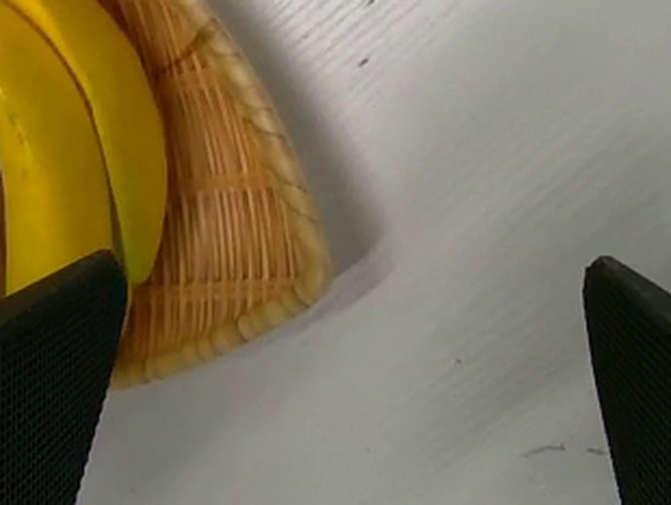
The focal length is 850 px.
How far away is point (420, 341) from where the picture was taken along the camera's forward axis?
326 millimetres

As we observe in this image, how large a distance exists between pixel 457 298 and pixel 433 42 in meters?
0.095

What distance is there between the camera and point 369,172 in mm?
317

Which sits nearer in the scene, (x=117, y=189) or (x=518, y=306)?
(x=117, y=189)

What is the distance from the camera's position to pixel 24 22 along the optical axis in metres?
0.268

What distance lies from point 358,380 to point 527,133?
0.115 meters

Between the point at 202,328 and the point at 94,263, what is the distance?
0.175m

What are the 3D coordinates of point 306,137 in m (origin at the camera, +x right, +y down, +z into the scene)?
(-0.011, -0.044, 0.319)

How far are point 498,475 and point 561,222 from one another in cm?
10.2

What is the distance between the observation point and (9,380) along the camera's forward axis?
110mm

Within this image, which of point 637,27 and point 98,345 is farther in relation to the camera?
point 637,27

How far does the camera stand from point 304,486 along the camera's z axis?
350mm

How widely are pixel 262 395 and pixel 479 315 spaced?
0.093 metres

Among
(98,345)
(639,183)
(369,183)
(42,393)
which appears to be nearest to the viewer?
(42,393)

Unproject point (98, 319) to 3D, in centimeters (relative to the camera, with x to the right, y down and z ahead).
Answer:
(-3.8, 1.1, 14.2)

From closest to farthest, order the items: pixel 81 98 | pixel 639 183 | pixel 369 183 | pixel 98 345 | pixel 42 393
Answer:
1. pixel 42 393
2. pixel 98 345
3. pixel 81 98
4. pixel 639 183
5. pixel 369 183

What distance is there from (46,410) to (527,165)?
0.218 metres

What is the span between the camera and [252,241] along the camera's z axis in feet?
1.007

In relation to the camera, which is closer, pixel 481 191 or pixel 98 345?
pixel 98 345

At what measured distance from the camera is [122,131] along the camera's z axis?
0.279m

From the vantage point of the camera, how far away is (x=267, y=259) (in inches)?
11.91

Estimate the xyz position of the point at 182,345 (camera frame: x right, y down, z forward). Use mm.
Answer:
(-56, 34, 320)

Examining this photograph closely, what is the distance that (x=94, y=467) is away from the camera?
14.60 inches
